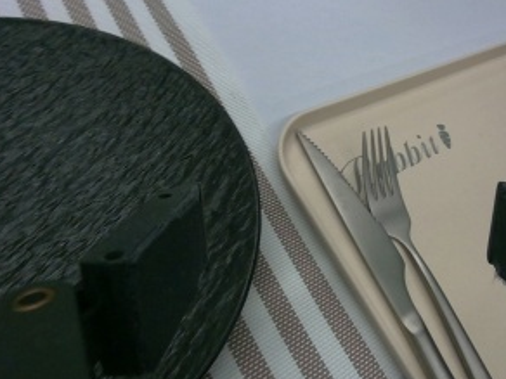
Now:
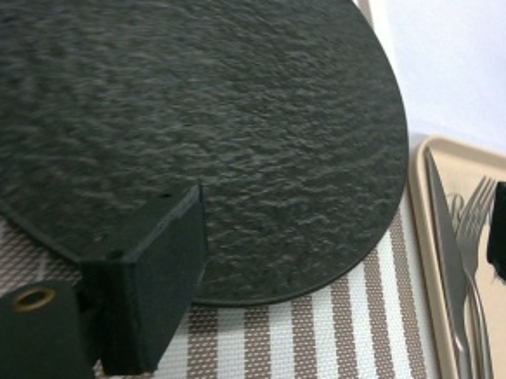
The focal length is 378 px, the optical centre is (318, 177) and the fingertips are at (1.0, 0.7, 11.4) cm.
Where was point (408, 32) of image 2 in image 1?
[228, 10]
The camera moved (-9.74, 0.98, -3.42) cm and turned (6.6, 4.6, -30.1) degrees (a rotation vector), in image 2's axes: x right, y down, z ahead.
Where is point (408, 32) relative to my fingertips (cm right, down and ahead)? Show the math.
Same point in image 1: (228, 10)
Lens distortion: small
Corrected for the turn = (228, 10) rotated by (-6.6, -4.6, 30.1) degrees = (284, 27)
Shift in x = 284 − 408 = -124 px
Pixels from centre = 284 − 318 = -34 px
Depth = (focal length × move right − pixels from centre × move ahead) ÷ shift = (378 × (-9.74) − (-34) × (-3.42)) ÷ (-124) = (-3681.72 − 116.28) ÷ (-124) = -3798 ÷ (-124) = 30.6 cm
Right of the camera = (x − centre x) × depth ÷ focal length = (408 − 318) × 30.6 ÷ 378 = 7.3 cm
Down from the camera = (y − centre y) × depth ÷ focal length = (32 − 177) × 30.6 ÷ 378 = -11.7 cm
From the fingertips = (right, down, depth) − fingertips = (7.3, -11.7, 30.6) − (1.0, 0.7, 11.4) = (6.3, -12.4, 19.2) cm
Between the fingers? no
